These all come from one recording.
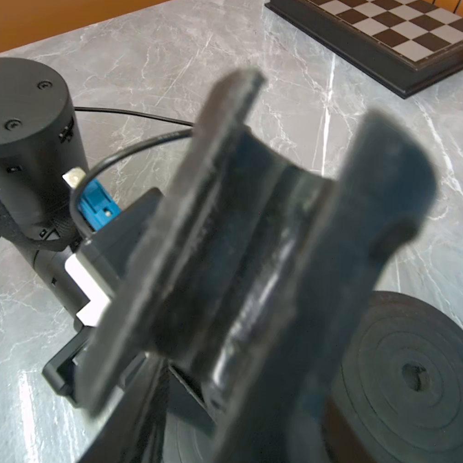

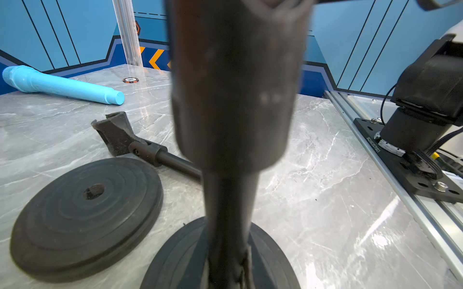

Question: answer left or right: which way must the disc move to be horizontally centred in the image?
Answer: right

